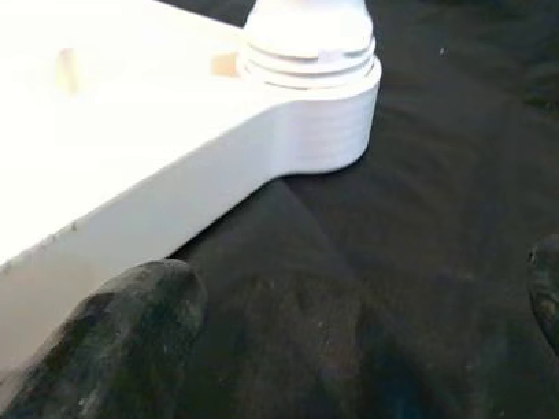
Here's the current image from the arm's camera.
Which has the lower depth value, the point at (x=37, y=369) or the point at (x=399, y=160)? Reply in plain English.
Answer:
Of the point at (x=37, y=369) and the point at (x=399, y=160), the lower depth value goes to the point at (x=37, y=369).
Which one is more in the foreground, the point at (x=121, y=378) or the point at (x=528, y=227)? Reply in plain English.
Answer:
Between the point at (x=121, y=378) and the point at (x=528, y=227), the one that comes first in depth is the point at (x=121, y=378).
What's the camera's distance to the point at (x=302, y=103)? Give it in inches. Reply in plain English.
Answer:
By my estimate, the point at (x=302, y=103) is 7.6 inches from the camera.
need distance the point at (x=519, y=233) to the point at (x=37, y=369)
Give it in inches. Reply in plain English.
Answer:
The point at (x=37, y=369) lies at a distance from the point at (x=519, y=233) of about 6.4 inches.
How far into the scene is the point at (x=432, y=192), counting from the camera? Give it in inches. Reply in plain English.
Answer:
The distance between the camera and the point at (x=432, y=192) comes out to 8.1 inches.
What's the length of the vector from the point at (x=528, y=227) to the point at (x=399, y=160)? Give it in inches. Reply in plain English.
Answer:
The distance separating the point at (x=528, y=227) and the point at (x=399, y=160) is roughly 2.3 inches.
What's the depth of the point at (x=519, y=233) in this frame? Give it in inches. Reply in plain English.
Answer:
The z-distance from the camera to the point at (x=519, y=233) is 7.2 inches.
